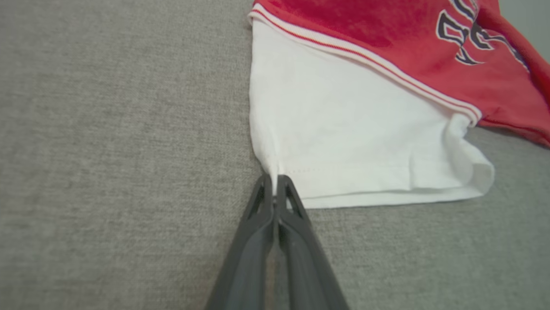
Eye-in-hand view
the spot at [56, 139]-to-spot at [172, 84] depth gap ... 2.7 cm
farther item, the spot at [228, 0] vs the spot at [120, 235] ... the spot at [228, 0]
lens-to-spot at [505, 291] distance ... 9.9 cm
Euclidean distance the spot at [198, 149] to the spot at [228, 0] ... 13.7 cm
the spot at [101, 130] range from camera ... 9.5 cm
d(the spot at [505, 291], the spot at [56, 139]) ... 20.3 cm
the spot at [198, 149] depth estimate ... 10.1 cm
